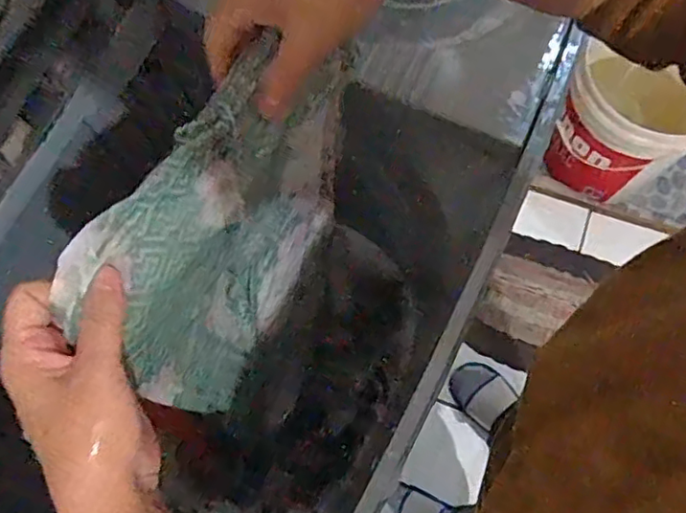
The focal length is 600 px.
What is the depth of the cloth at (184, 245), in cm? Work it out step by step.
Edges: (347, 46), (143, 396)
Physical size ≈ 27.7 cm
Size in pixels = sqrt((347 - 143)^2 + (396 - 46)^2) = 405 px
Distance from the camera = focal length * physical size / size in pixels = 600 * 27.7 / 405 = 41.0 cm
